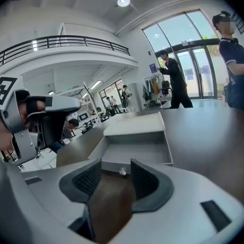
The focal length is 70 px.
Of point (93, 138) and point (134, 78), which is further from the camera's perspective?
point (134, 78)

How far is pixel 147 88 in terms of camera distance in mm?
3524

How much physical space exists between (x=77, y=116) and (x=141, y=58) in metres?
4.366

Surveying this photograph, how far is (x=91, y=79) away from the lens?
3437 millimetres

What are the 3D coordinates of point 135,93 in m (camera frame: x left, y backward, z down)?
(-0.886, -4.220, -1.770)

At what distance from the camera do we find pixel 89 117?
1958 millimetres

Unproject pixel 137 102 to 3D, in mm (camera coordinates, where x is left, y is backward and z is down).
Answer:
(-939, -4326, -1189)

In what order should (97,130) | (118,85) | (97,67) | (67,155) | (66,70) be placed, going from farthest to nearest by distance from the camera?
1. (118,85)
2. (97,67)
3. (66,70)
4. (97,130)
5. (67,155)

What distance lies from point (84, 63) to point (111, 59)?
105.6cm

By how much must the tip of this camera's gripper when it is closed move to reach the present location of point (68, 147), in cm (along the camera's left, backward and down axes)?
(40.7, -36.1, 15.7)

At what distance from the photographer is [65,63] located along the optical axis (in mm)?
1176

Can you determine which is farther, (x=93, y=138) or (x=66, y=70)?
(x=66, y=70)

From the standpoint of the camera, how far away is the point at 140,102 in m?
4.543

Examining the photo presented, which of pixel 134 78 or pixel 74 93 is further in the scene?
pixel 134 78

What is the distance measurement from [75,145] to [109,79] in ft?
18.904

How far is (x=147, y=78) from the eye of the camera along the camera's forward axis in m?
3.473

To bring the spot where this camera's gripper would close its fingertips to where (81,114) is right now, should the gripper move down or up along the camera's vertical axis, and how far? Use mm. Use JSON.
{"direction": "up", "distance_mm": 277}

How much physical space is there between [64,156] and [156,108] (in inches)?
157.83

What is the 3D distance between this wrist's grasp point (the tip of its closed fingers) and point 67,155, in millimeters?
468

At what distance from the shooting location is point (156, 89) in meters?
3.219

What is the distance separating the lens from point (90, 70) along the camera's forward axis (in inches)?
104.25

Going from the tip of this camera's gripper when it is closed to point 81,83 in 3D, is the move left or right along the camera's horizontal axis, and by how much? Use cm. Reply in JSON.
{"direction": "left", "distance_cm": 229.3}

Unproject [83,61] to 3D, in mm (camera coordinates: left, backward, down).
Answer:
(1057, -1501, -1770)

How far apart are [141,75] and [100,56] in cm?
266.6

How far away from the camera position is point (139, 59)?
3.272m

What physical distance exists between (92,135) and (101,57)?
2668 millimetres

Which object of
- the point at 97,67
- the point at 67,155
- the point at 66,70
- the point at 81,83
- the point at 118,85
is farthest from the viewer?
the point at 118,85
